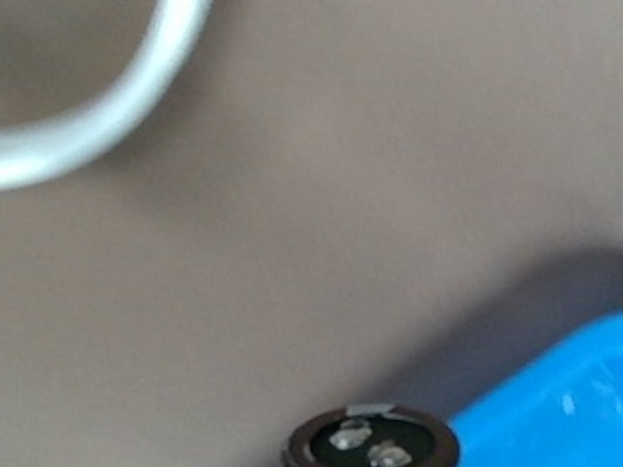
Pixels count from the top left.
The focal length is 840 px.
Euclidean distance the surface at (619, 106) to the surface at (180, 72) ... 13.4 cm.
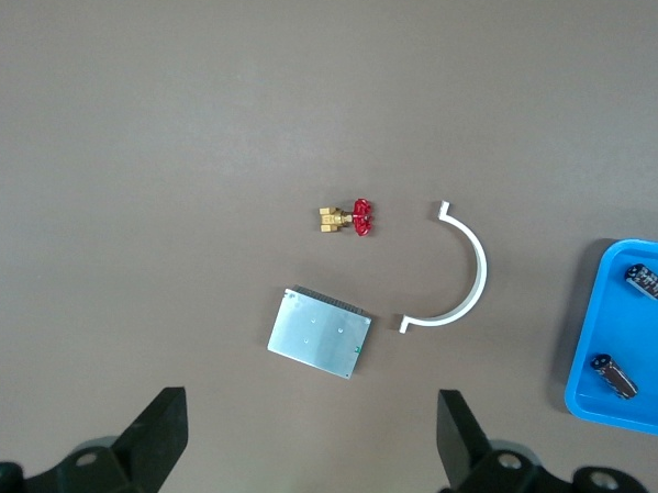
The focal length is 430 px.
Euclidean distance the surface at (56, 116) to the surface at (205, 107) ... 24.2 cm.
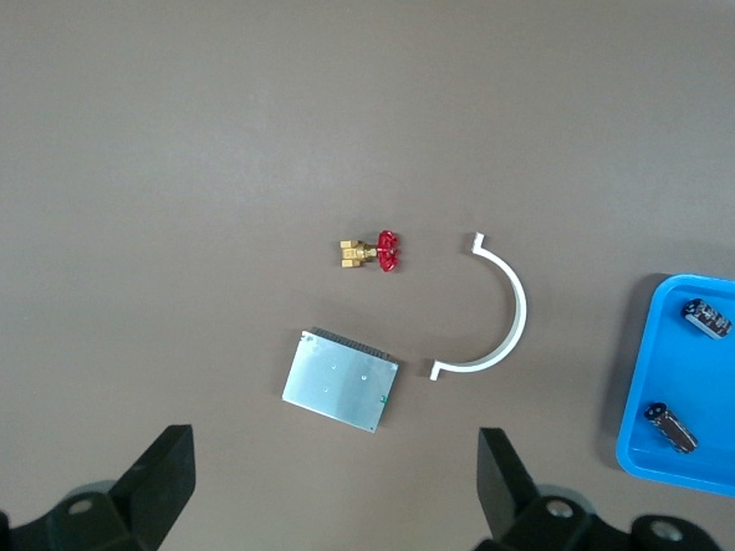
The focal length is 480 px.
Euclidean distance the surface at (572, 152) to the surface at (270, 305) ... 43.9 cm.
